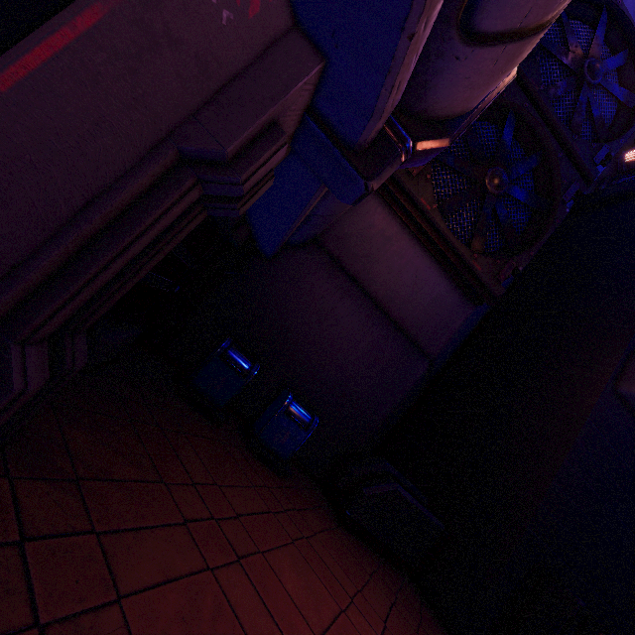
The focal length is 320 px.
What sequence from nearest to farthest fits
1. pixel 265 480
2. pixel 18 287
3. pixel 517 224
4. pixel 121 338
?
pixel 18 287 < pixel 121 338 < pixel 265 480 < pixel 517 224

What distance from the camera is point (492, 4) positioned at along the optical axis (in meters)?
1.50

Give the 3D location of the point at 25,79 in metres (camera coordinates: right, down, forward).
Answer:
(-1.03, -0.84, 1.12)

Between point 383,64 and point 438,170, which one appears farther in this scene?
point 438,170

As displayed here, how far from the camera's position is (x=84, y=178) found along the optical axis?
4.49 feet

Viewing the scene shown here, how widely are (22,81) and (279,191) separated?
2.57m

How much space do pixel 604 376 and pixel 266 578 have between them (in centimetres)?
773

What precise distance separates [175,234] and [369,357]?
6213 millimetres

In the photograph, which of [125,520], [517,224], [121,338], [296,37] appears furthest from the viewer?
[517,224]

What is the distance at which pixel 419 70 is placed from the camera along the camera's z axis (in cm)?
189

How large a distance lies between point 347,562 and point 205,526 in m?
2.96

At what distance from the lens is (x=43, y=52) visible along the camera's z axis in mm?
1113

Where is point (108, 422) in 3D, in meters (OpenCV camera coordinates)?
(-2.09, 1.05, 3.17)

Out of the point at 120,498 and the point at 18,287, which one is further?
the point at 120,498

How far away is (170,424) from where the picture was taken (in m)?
4.16

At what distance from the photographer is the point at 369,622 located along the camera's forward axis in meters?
3.80

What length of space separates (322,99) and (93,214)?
1440 millimetres

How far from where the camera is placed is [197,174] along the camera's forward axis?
5.49ft

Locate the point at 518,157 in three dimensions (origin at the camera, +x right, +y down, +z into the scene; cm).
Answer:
(515, -411, 814)

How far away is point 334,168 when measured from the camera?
7.59 feet

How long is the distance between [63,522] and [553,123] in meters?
11.3

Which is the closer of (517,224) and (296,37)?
(296,37)

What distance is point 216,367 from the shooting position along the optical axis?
5797 mm
